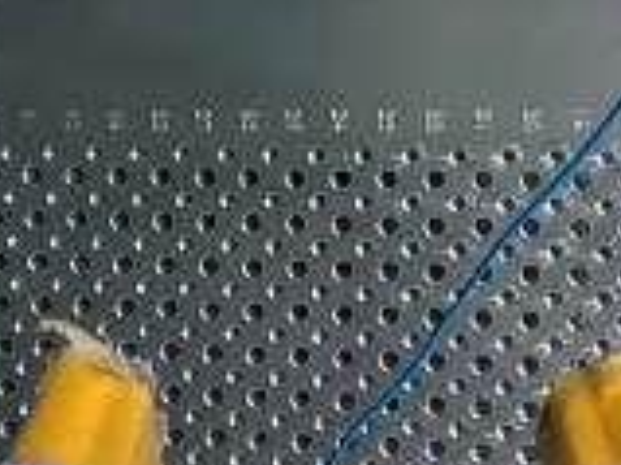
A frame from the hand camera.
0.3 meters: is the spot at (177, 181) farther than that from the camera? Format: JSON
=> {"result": true}
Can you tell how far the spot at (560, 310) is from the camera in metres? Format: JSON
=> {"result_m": 0.490}
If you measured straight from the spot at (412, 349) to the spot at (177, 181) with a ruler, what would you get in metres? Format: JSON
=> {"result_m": 0.125}
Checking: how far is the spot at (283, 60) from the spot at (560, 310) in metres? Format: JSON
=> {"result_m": 0.157}
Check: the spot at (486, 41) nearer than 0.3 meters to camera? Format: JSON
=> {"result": false}
